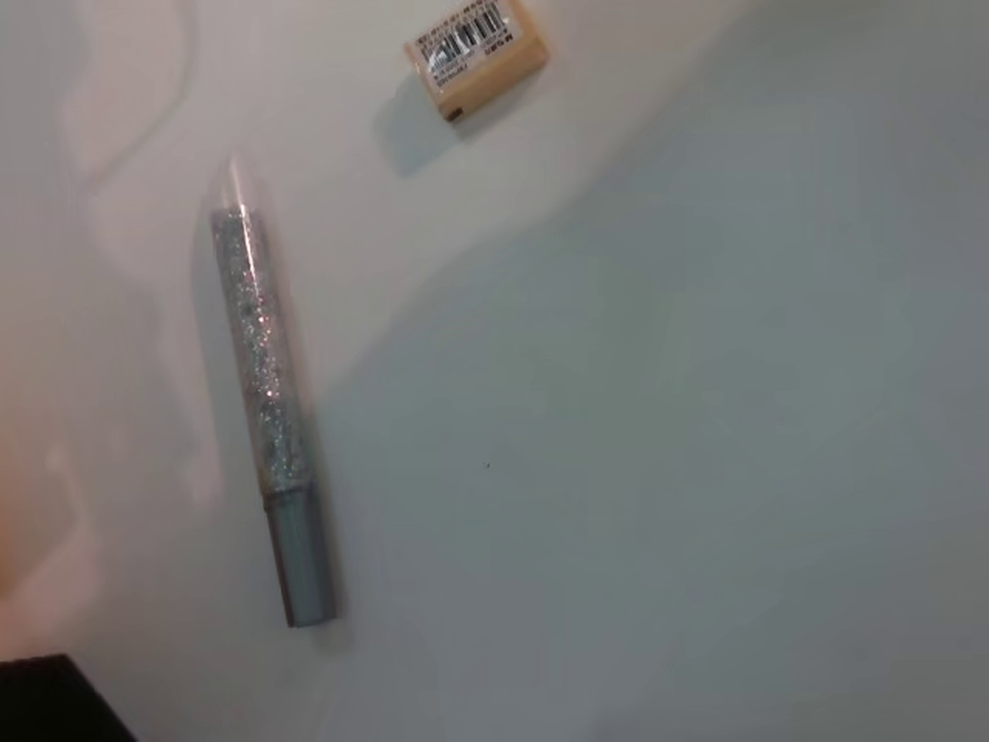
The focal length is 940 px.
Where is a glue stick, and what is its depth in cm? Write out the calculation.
Pixel: (275, 416)
Opposite edges: (243, 399), (297, 389)
Size in pixels = √((297 - 243)² + (399 - 389)²) = 55 px
Actual size ≈ 1.4 cm
Distance from the camera = focal length × actual size / size in pixels = 940 × 1.4 / 55 = 23.9 cm
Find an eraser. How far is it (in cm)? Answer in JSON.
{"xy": [476, 54], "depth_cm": 24.0}
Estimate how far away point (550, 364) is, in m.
0.232
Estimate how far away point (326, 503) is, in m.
0.244
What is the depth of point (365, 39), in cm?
26.5
